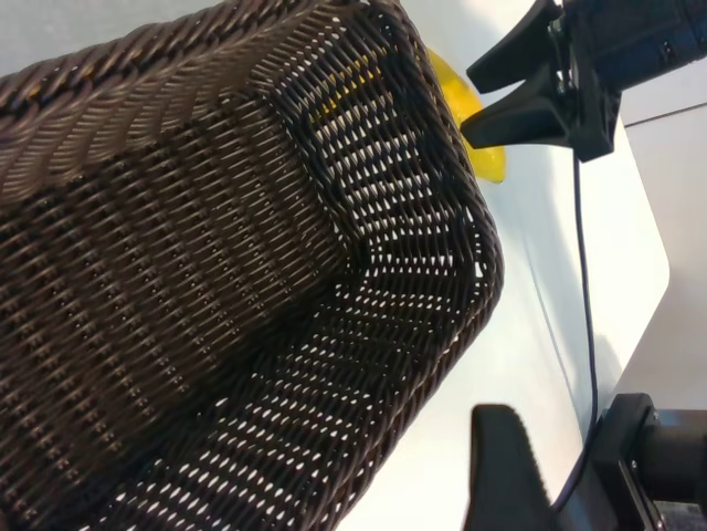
closer one? the surface at <141, 123> / the surface at <83, 81> surface at <83, 81>
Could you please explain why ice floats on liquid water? Ice floats because it is less dense than liquid water.
What distance is the point near <486, 165> from the camera at in inches? Just the number. 17.3
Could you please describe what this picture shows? A dark brown woven basket sits on a white surface with a yellow object partly hidden behind it, and black gripper parts and a cable are visible on the right.
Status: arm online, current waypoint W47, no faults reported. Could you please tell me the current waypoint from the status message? W47
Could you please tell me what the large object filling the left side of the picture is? A woven basket
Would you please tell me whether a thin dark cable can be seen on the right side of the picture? Yes, it can.
Distance of the surface at <169, 468> from the lens in inches? Just the number. 9.1
Find the depth of the surface at <207, 252>. I need it in inches. Just the number. 10.2
